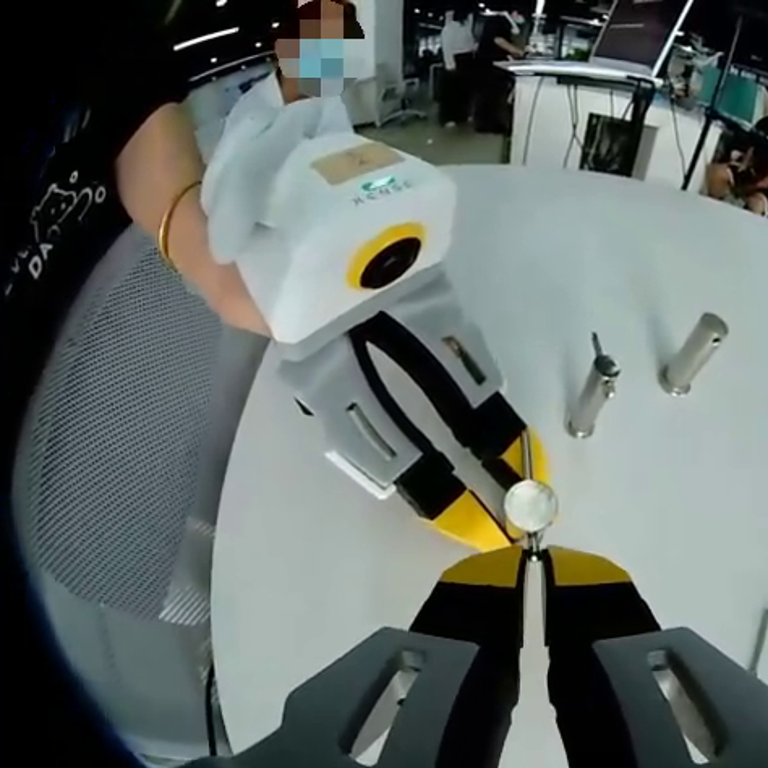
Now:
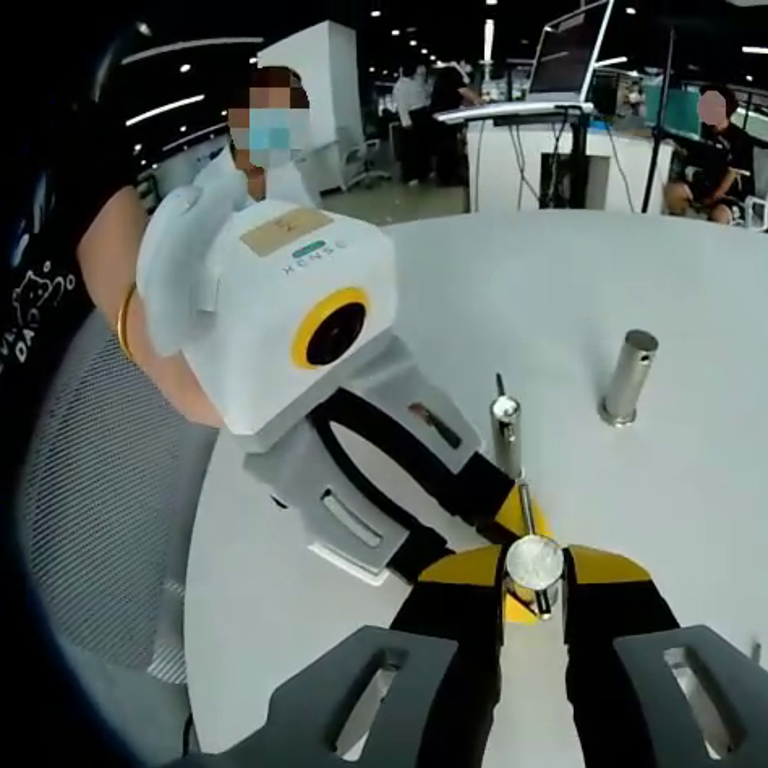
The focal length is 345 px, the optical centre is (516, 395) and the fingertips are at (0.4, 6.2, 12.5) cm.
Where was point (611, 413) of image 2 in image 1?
[670, 382]
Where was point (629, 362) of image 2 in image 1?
[698, 340]
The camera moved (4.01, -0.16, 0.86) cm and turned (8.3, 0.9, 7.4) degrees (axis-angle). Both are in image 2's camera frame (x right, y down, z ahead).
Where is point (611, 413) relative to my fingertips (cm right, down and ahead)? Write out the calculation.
Match in image 1: (670, 382)
Lens distortion: too large to triangulate
Estimated depth ≈ 21.5 cm
Right of the camera ≈ 6.1 cm
Down from the camera ≈ 1.2 cm
From the fingertips = (right, down, depth) - fingertips = (6.1, 1.2, 21.5) - (0.4, 6.2, 12.5) = (5.7, -5.0, 9.0) cm
Would closing now pinch that exact spot? no
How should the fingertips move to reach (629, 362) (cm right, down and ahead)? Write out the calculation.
Match in image 1: (698, 340)
Lens distortion: too large to triangulate
Estimated depth ≈ 18.1 cm
Right of the camera ≈ 6.1 cm
Down from the camera ≈ -1.8 cm
From the fingertips = (right, down, depth) - fingertips = (6.1, -1.8, 18.1) - (0.4, 6.2, 12.5) = (5.7, -8.0, 5.6) cm
Would closing now pinch that exact spot? no
